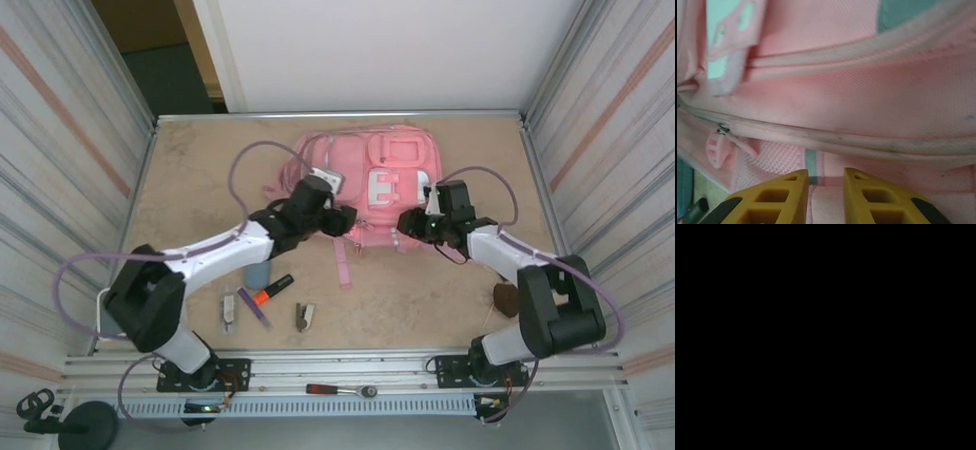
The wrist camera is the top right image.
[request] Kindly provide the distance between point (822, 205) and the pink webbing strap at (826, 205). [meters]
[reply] 0.003 metres
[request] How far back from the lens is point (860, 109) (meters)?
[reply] 0.091 metres
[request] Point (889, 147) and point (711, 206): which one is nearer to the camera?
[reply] point (889, 147)
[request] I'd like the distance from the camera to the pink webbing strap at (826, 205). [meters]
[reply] 0.106 metres
